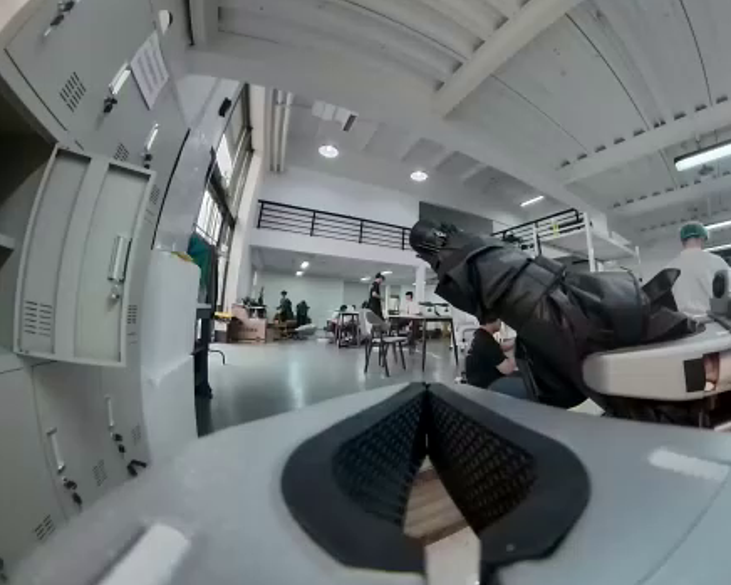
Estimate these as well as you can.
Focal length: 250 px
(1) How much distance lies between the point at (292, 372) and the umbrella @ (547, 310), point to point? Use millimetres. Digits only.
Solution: 3289
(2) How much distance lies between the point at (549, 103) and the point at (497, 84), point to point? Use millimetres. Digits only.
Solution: 536
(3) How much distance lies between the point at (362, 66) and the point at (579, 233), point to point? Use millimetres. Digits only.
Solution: 2393
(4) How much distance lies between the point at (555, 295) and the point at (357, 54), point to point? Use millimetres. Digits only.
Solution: 2114
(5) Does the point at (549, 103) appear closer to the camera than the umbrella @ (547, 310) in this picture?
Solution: No
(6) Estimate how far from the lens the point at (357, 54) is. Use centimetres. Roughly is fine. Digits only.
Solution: 139
